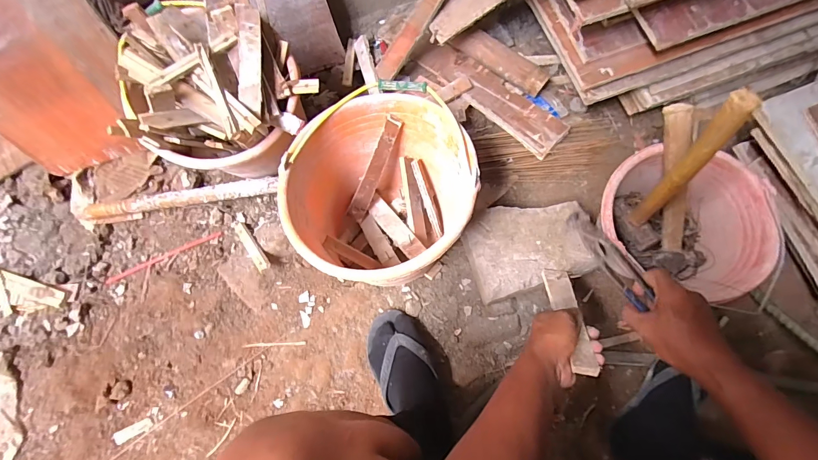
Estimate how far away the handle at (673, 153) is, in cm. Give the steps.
Edge pixels: (678, 103), (678, 251)
Real size ≈ 24.1 cm
Apparent size = 251 − 103 = 148 px
Focal length ≈ 370 px
Distance = focal length × real size ÷ apparent size = 370 × 24.1 ÷ 148 = 60.2 cm
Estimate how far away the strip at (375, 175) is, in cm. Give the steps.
Edge pixels: (396, 118), (353, 219)
Real size ≈ 19.8 cm
Apparent size = √((396 − 353)² + (219 − 118)²) = 110 px
Distance = focal length × real size ÷ apparent size = 370 × 19.8 ÷ 110 = 66.6 cm
